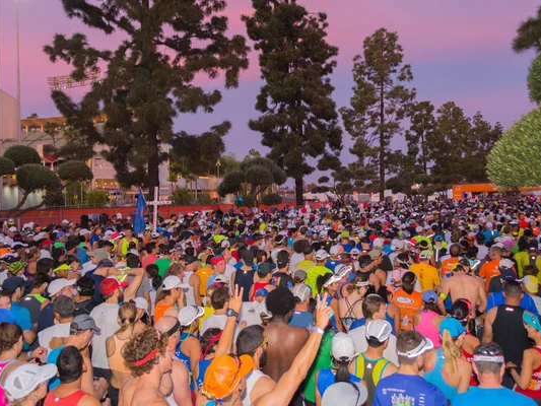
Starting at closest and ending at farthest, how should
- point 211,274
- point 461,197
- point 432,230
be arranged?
point 211,274, point 432,230, point 461,197

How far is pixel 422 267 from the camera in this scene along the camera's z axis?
7.50 metres

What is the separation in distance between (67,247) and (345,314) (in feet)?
22.2

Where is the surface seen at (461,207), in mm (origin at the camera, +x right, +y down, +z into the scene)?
(11465, 274, 30579)

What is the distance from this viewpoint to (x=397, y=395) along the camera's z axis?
136 inches

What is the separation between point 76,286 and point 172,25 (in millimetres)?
23843

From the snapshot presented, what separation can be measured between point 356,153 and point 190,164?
2254 centimetres

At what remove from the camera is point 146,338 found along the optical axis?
11.8ft

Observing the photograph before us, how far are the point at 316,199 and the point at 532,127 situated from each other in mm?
50172

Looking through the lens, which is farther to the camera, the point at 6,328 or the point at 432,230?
the point at 432,230

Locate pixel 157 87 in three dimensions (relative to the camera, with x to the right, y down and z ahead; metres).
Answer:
(-5.74, -5.88, 26.38)

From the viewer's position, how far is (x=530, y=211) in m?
21.2

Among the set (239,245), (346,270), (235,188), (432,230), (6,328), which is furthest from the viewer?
(235,188)

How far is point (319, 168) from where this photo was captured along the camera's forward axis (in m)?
42.8

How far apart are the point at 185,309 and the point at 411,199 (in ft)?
170

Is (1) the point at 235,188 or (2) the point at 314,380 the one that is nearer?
(2) the point at 314,380

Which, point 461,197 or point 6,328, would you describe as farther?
point 461,197

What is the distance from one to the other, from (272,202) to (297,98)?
431 inches

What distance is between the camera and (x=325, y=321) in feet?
11.5

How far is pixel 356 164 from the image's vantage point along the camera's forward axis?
2009 inches

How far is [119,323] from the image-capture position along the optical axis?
532cm

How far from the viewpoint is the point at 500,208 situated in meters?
25.4

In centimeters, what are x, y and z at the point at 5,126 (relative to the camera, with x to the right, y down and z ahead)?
(-1862, -539, 3667)
